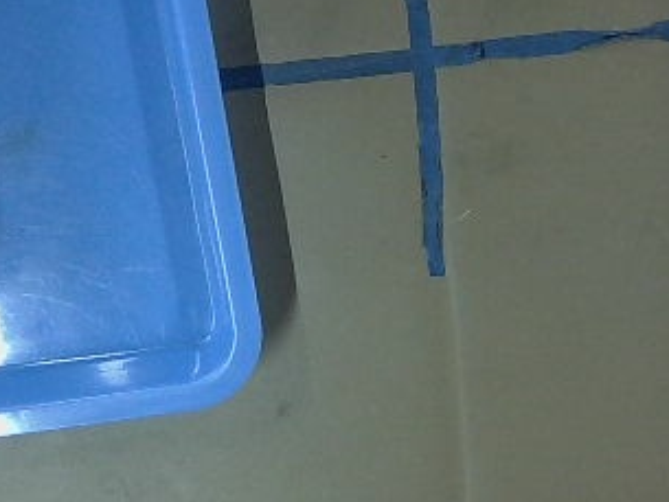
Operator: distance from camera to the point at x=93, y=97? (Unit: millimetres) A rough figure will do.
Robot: roughly 465 mm
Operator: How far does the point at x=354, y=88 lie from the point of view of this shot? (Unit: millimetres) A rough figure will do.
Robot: roughly 461 mm
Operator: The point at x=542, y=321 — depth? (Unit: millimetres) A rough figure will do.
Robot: roughly 483 mm
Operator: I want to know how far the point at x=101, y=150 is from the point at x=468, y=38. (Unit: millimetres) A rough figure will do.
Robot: roughly 174 mm
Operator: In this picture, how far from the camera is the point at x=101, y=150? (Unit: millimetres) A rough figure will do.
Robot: roughly 471 mm
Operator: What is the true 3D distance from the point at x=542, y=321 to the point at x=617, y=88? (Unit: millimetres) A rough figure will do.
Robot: roughly 115 mm
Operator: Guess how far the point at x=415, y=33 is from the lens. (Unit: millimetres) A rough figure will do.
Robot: roughly 454 mm
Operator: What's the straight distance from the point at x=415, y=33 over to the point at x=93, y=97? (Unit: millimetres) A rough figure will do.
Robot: roughly 148 mm
